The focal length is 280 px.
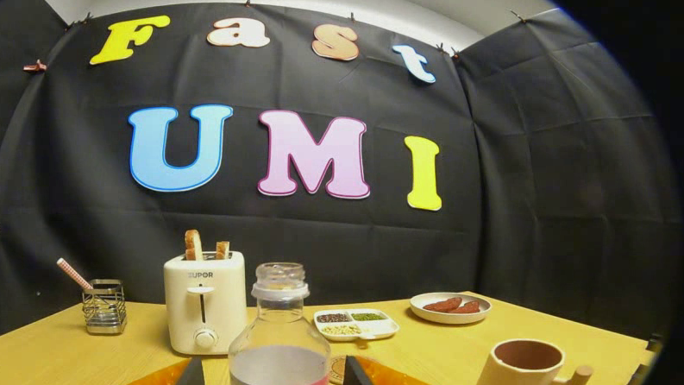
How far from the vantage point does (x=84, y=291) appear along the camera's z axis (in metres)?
0.286

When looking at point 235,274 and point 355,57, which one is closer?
point 235,274

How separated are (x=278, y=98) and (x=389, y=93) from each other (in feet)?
1.502

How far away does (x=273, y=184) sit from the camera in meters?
0.752

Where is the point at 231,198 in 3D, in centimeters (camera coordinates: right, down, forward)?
(-28.4, 1.1, 69.5)

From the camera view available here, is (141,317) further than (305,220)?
No

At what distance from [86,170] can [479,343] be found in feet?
3.345

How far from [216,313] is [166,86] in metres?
0.770

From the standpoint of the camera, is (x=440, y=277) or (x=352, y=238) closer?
(x=352, y=238)

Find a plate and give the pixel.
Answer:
(450, 308)

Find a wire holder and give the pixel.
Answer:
(104, 306)

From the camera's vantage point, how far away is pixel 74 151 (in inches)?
20.56

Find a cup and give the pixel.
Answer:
(524, 373)

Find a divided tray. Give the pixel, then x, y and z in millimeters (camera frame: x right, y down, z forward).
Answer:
[356,323], at (38, 277, 480)

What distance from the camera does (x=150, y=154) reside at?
0.626m

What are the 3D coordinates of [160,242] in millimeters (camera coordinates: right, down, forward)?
(-449, 130, 587)

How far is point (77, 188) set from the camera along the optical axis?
1.666ft

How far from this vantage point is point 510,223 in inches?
41.77

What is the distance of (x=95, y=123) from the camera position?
56.8cm

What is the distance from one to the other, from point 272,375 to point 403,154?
0.957 metres

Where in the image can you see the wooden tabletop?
[19, 373]

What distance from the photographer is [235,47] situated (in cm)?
82.8

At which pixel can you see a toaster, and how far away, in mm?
(203, 303), 310 mm
